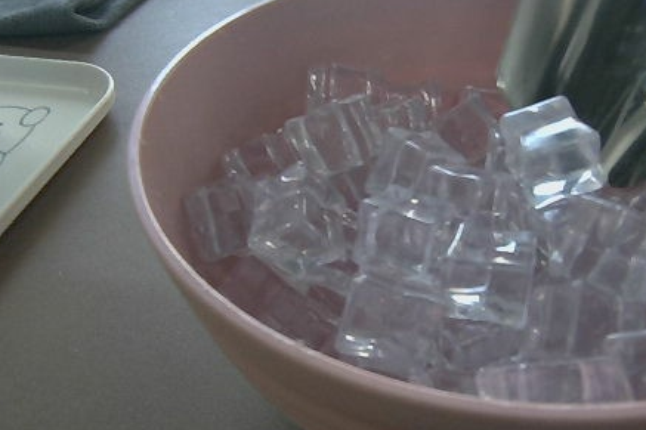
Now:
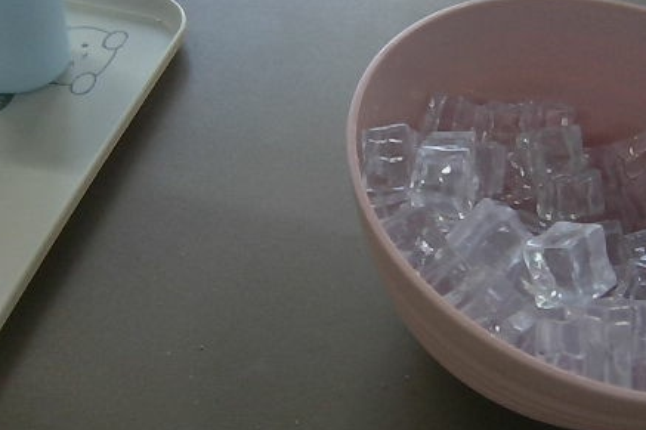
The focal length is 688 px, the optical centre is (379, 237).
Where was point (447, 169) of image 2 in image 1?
moved
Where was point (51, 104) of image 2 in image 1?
out of view
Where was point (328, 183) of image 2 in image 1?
hidden
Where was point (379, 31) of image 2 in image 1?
hidden
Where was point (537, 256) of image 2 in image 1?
moved
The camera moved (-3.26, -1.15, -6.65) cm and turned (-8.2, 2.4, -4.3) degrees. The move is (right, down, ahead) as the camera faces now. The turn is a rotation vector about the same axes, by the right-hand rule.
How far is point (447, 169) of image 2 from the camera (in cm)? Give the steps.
Same point in image 1: it moved, so can't triangulate
Depth ≈ 26.5 cm
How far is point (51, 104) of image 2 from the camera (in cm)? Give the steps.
Same point in image 1: out of view, so can't triangulate
Depth ≈ 36.5 cm
